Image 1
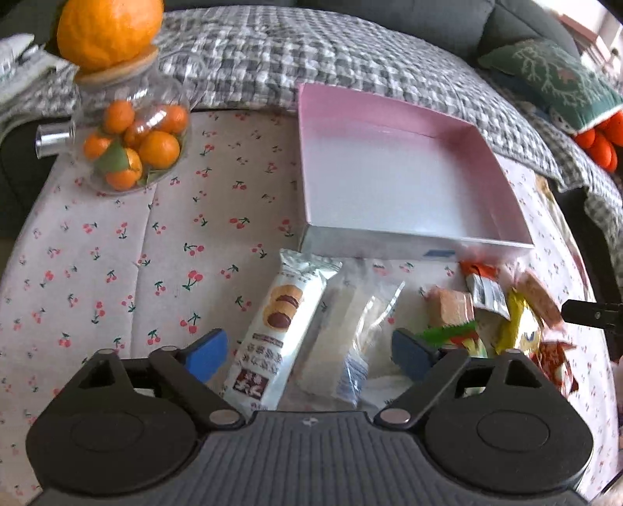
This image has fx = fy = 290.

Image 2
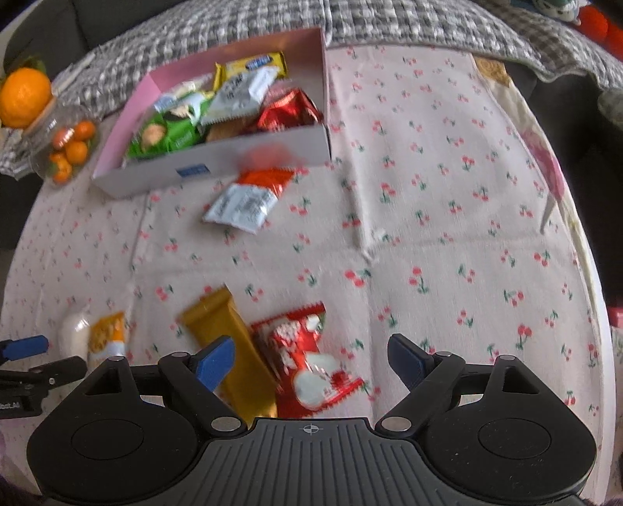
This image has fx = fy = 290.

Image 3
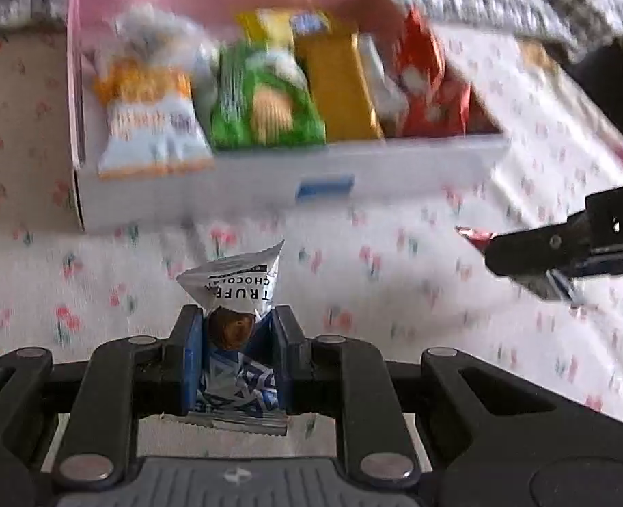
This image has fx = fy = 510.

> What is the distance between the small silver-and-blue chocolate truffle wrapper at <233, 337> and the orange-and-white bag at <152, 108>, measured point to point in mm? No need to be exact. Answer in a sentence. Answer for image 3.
The Euclidean distance from the small silver-and-blue chocolate truffle wrapper at <233, 337> to the orange-and-white bag at <152, 108> measures 130 millimeters.
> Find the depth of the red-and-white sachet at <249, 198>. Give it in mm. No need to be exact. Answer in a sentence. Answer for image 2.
The range from the camera to the red-and-white sachet at <249, 198> is 215 millimeters.
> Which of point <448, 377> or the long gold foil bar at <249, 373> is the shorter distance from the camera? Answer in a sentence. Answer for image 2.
From the camera's viewpoint, the closer of point <448, 377> and the long gold foil bar at <249, 373> is point <448, 377>.
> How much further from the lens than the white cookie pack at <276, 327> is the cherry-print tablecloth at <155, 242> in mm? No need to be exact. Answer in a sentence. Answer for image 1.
Relative to the white cookie pack at <276, 327>, the cherry-print tablecloth at <155, 242> is further back by 43 millimeters.
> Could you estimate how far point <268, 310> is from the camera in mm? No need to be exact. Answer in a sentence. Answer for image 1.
Along the camera's viewing axis, point <268, 310> is 185 millimeters out.
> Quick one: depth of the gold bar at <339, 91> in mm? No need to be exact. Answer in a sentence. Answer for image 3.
Measured from the camera, the gold bar at <339, 91> is 276 millimeters away.
